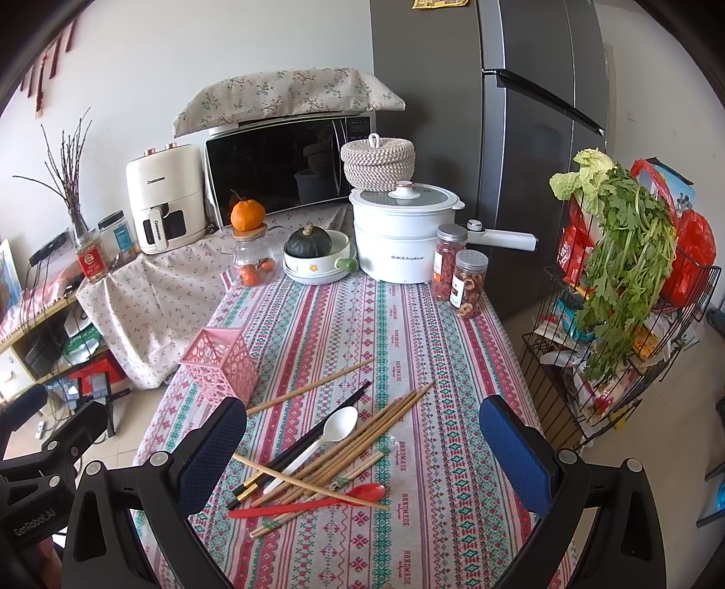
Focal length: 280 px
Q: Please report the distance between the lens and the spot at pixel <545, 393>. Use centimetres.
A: 51.8 cm
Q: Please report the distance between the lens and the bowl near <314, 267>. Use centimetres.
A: 56.5 cm
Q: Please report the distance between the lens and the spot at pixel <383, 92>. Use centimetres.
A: 55.5 cm
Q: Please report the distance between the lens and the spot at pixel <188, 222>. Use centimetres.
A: 62.9 cm
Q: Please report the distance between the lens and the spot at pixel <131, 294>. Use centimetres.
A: 60.7 cm
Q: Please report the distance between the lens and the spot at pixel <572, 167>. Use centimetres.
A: 66.2 cm
